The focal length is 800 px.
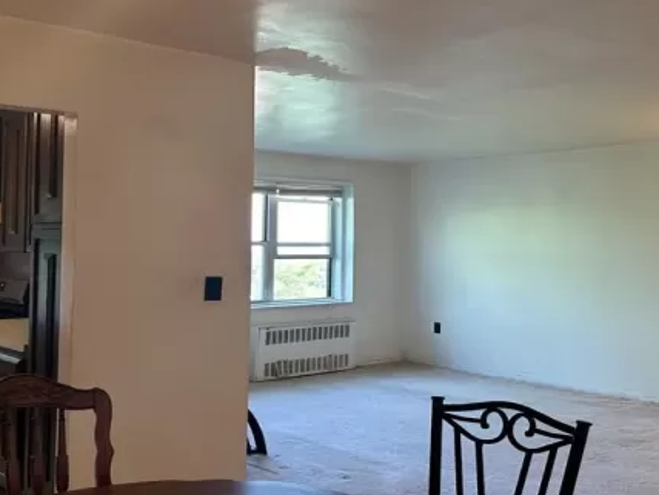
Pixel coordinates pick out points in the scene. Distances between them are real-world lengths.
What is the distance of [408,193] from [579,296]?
7.99 ft

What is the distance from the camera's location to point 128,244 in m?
3.39

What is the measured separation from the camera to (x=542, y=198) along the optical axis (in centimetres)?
739

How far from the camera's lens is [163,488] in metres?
2.00

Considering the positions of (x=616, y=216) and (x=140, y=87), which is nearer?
(x=140, y=87)

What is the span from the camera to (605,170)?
6.83 m

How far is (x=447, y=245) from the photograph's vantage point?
8.36 metres

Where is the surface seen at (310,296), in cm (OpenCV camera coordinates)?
(-19, 50, 817)

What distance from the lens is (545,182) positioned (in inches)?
289

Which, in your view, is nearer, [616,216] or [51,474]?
[51,474]

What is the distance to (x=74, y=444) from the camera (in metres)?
3.29

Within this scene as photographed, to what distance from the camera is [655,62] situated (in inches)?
141

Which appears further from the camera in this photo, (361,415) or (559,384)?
(559,384)

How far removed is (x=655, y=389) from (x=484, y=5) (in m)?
4.77

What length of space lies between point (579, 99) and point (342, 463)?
2554 millimetres

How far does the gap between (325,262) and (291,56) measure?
479 centimetres

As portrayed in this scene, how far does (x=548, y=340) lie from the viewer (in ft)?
24.0

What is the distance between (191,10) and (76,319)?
1298 mm

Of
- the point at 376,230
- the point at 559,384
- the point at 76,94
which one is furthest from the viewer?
the point at 376,230

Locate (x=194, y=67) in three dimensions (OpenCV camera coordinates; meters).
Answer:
(-0.60, -0.80, 3.57)

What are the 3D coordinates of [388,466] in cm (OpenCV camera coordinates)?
(35, 128, 468)

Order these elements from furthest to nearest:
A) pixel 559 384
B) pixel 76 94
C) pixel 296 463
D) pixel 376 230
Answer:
1. pixel 376 230
2. pixel 559 384
3. pixel 296 463
4. pixel 76 94

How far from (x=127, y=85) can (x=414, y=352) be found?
593 centimetres
